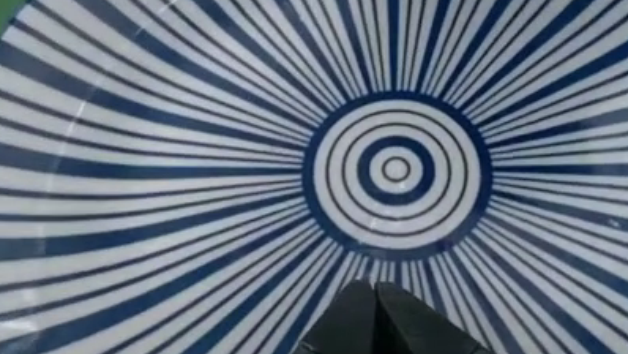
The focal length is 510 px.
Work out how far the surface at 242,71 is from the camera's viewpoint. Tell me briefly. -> Somewhere near 14.9 centimeters.
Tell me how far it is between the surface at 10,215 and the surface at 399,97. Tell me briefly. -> Just about 10.8 centimeters.
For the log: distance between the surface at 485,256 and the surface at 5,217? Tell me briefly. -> Around 12.3 centimeters, point to point.
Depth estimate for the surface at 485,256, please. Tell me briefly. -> Depth: 12.3 centimeters.
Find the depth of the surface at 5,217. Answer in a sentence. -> Its depth is about 13.4 centimeters.
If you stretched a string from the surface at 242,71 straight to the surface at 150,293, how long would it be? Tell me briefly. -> Estimated: 6.6 centimeters.
